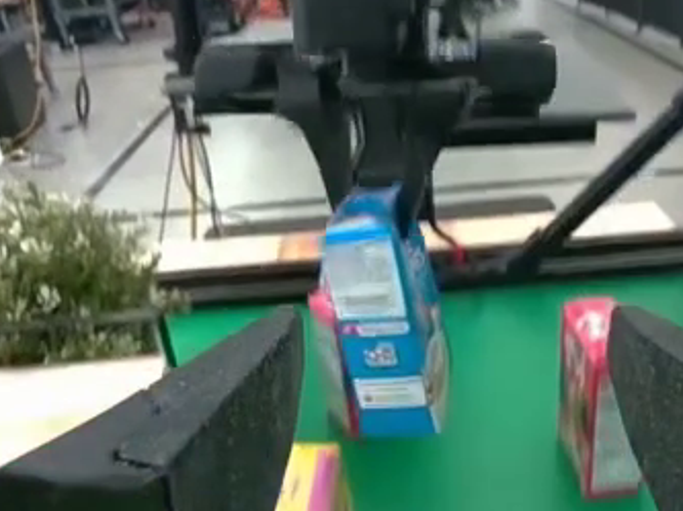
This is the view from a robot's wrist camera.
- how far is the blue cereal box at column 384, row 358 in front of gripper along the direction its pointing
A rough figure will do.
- 20 cm
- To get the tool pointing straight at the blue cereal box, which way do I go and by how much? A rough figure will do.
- left 2 cm, down 13 cm
